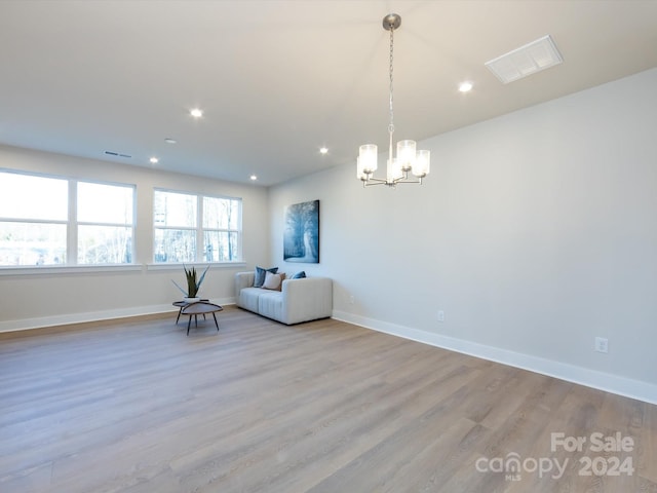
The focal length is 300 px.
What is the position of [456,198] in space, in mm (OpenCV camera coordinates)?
(1527, -571, 3555)

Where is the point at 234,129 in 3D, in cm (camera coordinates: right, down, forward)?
(-113, -141, 359)

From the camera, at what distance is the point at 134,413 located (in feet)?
7.11

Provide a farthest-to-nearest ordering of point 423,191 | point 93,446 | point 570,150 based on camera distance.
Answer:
point 423,191, point 570,150, point 93,446

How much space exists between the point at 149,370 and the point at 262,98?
113 inches

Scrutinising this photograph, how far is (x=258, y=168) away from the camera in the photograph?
17.5 feet

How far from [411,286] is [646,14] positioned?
304 centimetres

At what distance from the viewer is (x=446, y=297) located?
3.63 meters

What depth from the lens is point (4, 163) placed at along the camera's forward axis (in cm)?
422

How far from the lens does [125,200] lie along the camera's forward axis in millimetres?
5230

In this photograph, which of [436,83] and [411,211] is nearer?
[436,83]

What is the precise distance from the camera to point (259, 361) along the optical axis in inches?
125

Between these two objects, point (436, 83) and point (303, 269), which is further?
point (303, 269)

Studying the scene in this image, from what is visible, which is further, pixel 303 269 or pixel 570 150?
pixel 303 269

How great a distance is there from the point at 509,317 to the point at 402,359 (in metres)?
1.20

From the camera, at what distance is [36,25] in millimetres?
1922

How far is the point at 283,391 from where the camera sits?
8.18 ft

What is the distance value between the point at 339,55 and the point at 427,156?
100 cm

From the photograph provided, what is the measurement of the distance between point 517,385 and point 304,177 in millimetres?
4625

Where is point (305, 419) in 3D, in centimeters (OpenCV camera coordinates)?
(-16, 122, 209)

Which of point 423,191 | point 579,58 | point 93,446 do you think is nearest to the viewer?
point 93,446

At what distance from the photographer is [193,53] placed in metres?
2.20

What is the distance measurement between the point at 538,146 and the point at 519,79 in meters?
0.77
